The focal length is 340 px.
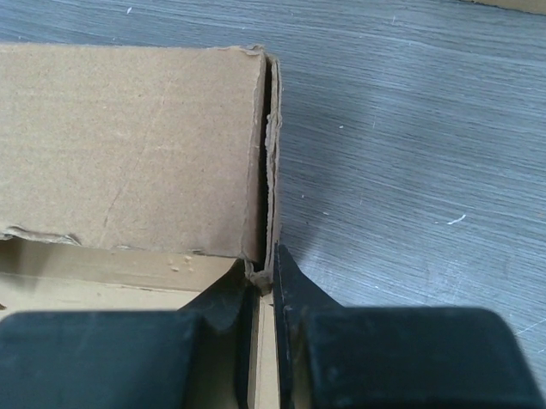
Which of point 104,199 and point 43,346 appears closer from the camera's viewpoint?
point 43,346

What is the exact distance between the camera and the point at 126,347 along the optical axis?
0.105ft

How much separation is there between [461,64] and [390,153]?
72mm

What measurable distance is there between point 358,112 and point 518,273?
0.151 meters

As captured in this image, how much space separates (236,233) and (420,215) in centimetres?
19.2

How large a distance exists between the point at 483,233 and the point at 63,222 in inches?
9.42

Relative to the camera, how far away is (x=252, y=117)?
87 millimetres

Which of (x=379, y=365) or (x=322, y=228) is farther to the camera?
(x=322, y=228)

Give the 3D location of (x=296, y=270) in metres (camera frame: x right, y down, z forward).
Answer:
(0.007, 0.021, 0.108)

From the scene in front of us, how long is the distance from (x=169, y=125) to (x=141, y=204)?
0.86 inches

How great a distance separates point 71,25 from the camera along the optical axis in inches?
12.32

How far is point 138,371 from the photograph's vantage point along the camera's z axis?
3.1 centimetres

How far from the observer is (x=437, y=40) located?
22.8 cm

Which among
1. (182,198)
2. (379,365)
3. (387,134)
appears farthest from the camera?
(387,134)

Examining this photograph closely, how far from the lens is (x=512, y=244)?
0.220m

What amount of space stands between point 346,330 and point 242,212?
0.050 meters

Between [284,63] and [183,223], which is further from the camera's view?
[284,63]

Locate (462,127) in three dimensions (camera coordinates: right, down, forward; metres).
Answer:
(0.126, -0.051, 0.225)

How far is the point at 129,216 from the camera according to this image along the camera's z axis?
8.0 centimetres

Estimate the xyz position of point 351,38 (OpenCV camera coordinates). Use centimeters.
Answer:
(5.6, -11.9, 24.3)

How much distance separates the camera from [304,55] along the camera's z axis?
0.830ft

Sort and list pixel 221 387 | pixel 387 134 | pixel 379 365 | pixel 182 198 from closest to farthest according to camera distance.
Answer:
1. pixel 379 365
2. pixel 221 387
3. pixel 182 198
4. pixel 387 134

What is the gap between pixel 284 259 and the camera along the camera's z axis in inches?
4.72
